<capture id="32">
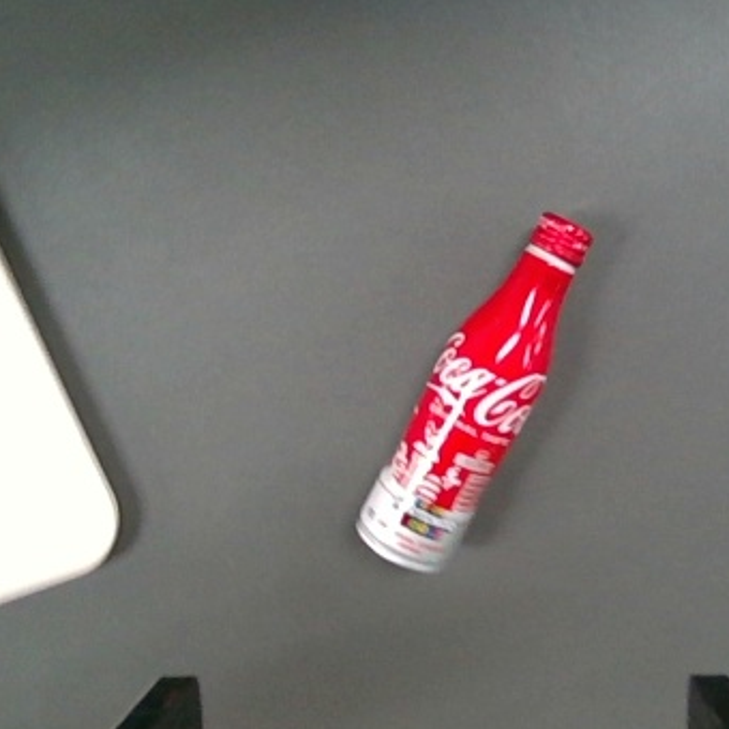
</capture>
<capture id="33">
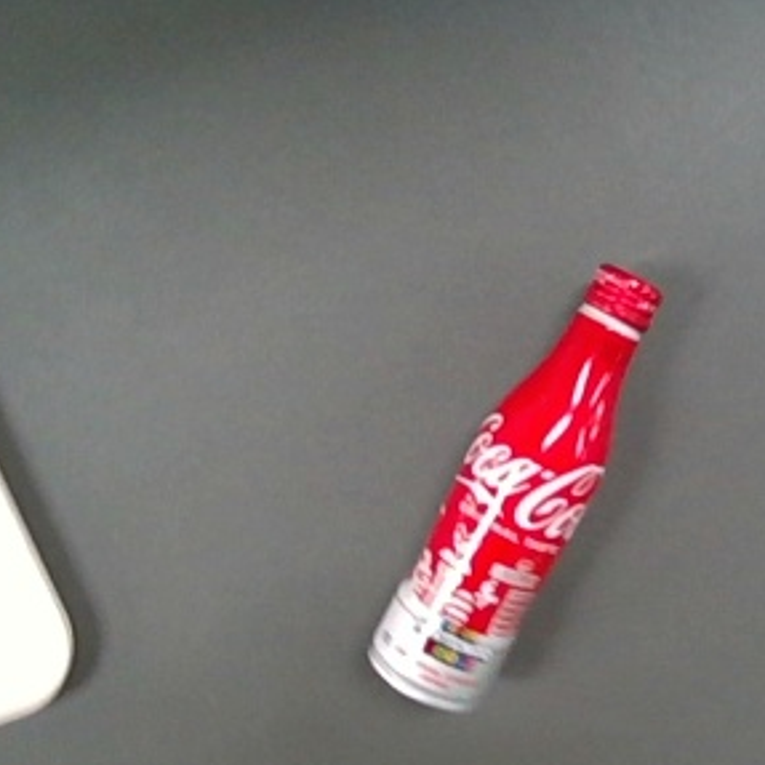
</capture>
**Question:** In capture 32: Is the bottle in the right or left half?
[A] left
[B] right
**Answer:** B

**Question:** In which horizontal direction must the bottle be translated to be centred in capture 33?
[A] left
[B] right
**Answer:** A

